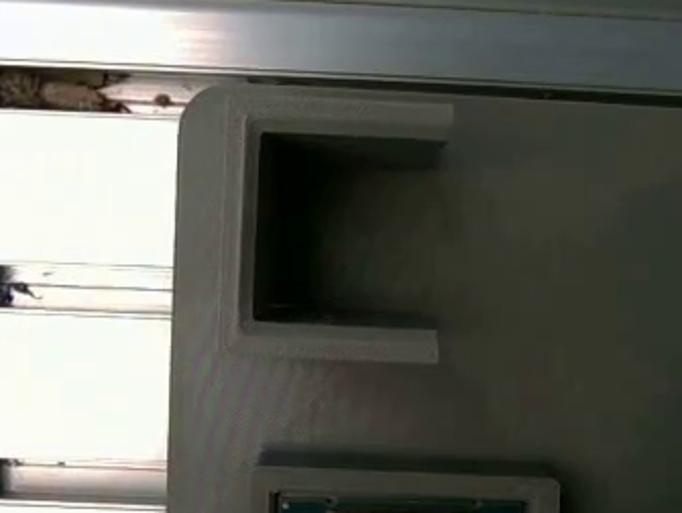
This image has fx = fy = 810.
> Less than 29 cm between the lens and the grey holder at pixel (619, 334)? Format: JSON
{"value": true}
> What is the distance between the camera and the table at pixel (70, 190)? Measure in centimeters. Format: JSON
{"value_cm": 16.4}
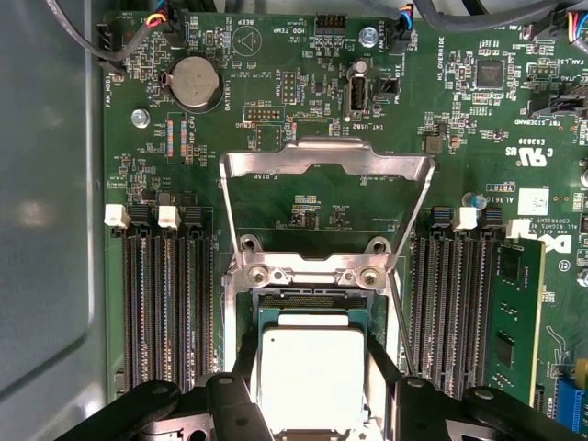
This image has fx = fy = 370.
> Less than 40 cm between the lens and the open socket at pixel (312, 299)? Format: JSON
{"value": true}
> What is the distance between the camera and the point at (551, 404)? Measure in centimeters. Format: JSON
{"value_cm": 16.3}
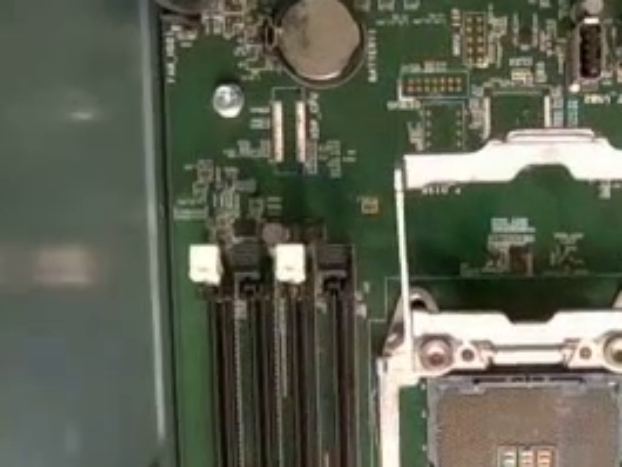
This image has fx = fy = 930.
> Less than 60 cm between the lens and the point at (369, 88)? Format: JSON
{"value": true}
> What is the distance between the camera and the bare socket at pixel (529, 451)? Measure in centimeters. Format: JSON
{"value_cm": 23.1}
